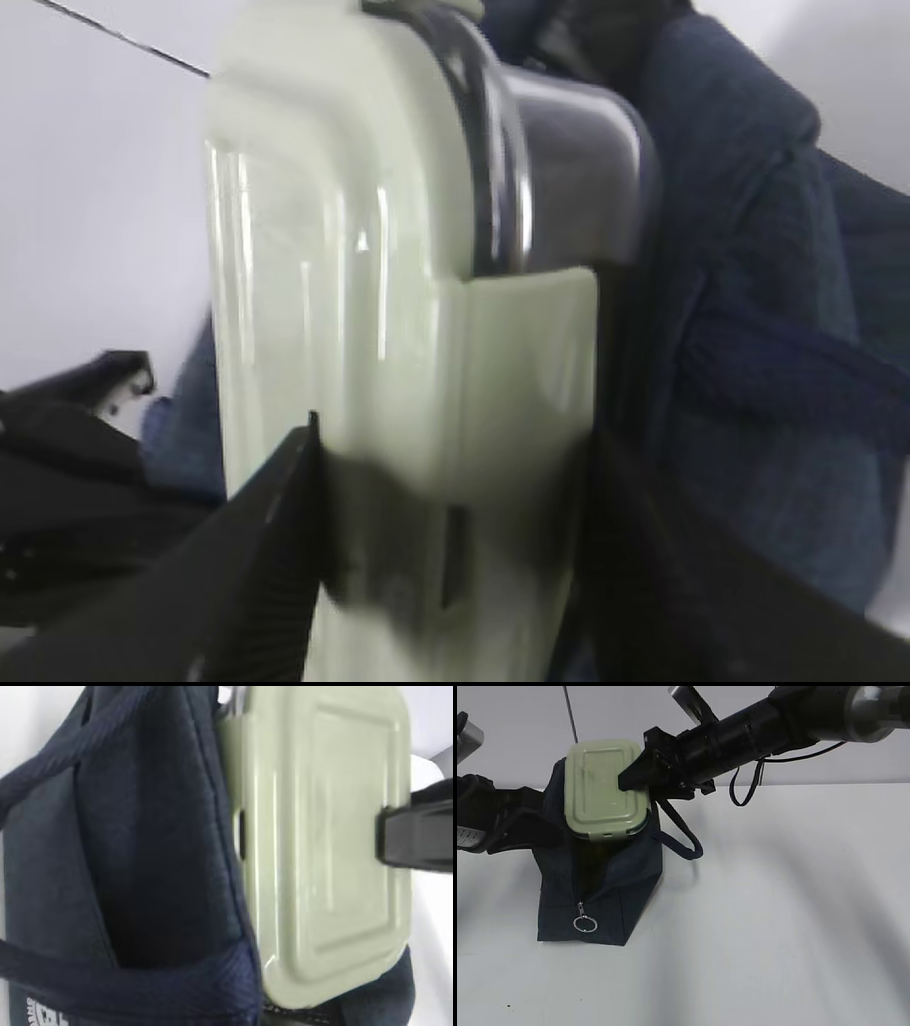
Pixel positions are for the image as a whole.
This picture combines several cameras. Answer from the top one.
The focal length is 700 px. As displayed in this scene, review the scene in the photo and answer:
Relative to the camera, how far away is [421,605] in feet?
0.327

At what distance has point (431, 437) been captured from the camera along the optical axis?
0.090 meters

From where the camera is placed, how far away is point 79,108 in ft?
1.828

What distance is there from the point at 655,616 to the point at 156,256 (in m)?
0.618

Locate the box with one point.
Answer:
[370,311]

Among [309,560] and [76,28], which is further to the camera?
[76,28]

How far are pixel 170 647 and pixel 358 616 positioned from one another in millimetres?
53

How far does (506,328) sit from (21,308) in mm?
638

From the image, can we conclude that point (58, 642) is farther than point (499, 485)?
No

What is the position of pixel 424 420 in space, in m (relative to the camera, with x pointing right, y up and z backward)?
(-0.004, -0.014, -0.090)

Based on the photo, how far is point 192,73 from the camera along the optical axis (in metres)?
0.572

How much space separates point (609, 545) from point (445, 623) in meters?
0.027

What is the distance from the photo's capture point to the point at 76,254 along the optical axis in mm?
595

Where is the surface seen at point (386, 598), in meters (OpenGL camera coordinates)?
(-0.011, -0.042, -0.103)

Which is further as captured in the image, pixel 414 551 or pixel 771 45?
pixel 771 45

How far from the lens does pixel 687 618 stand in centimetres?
6.6

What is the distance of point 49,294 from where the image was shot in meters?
0.602

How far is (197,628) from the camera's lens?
6.3 centimetres
